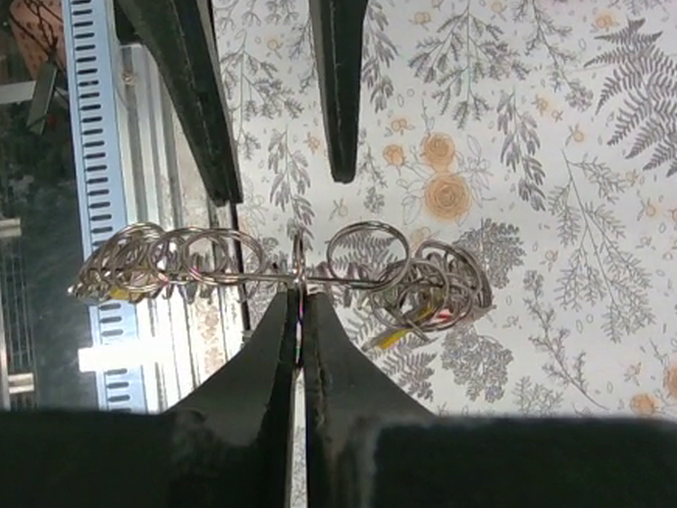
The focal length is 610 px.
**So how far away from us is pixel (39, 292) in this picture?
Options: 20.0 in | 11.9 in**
20.0 in

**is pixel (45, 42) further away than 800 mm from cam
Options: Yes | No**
No

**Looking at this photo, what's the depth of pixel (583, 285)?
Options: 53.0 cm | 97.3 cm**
53.0 cm

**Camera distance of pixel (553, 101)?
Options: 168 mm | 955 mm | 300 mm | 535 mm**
535 mm

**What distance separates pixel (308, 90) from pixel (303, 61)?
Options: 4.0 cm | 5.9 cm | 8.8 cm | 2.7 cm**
2.7 cm

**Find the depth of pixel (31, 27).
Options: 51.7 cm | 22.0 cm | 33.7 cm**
51.7 cm

